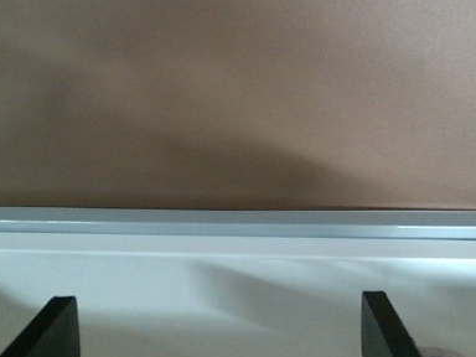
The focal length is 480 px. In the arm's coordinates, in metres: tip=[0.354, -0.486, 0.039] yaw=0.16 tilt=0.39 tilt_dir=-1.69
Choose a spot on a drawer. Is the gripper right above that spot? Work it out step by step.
Drawer: pixel (224, 223)
Going straight down, the gripper lands at: (229, 273)
Offset right in the image ~ -0.004 m
Offset up in the image ~ 0.010 m
Image right, in the arm's axes = (cos(yaw), sin(yaw)) = (cos(0.16), sin(0.16)) = (0.987, 0.159)
Image up, in the arm's axes = (-sin(yaw), cos(yaw)) = (-0.159, 0.987)
Move = offset right * image right + offset up * image up = -0.004 * (0.987, 0.159) + 0.010 * (-0.159, 0.987) = (-0.006, 0.009) m
Goal = tip + move = (0.354, -0.486) + (-0.006, 0.009) = (0.348, -0.477) m
Distance to move = sqrt((-0.006)**2 + 0.009**2) = 0.011 m
Lined up (within 0.02 m)? 0.011 < 0.02, so yes
